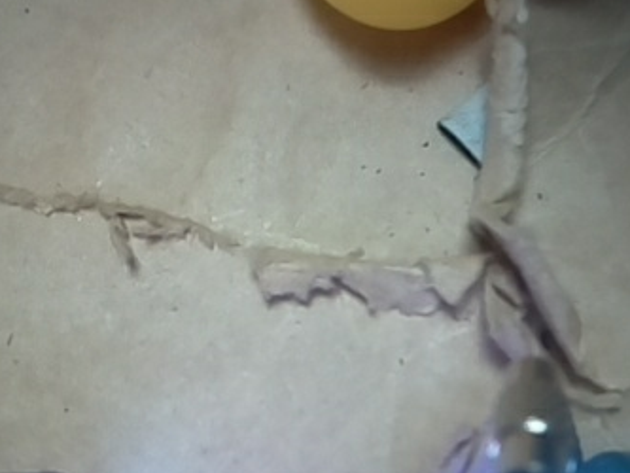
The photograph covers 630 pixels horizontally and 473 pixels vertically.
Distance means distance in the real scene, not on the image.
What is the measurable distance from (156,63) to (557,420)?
65 mm

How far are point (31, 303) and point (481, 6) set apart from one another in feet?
0.23

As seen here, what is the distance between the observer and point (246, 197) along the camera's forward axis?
0.252 ft

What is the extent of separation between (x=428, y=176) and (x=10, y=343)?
0.175 ft

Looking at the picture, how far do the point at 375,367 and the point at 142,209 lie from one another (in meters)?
0.03

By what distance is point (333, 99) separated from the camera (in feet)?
0.27

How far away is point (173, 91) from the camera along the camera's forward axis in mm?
81

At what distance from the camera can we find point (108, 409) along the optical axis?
6.8cm

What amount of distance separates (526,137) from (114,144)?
5.1cm

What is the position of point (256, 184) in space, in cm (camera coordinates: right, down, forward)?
(-0.7, -0.6, 7.7)

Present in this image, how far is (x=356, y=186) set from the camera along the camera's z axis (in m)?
0.08

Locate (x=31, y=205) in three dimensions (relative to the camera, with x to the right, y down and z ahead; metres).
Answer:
(-0.034, -0.004, 0.075)

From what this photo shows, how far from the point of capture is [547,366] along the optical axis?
0.227ft

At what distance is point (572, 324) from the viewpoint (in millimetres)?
67

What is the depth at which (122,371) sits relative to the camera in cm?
7.0

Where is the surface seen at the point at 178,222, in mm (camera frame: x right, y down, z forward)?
(-16, -2, 75)

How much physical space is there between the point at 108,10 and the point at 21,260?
35 millimetres

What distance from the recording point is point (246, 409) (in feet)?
0.23
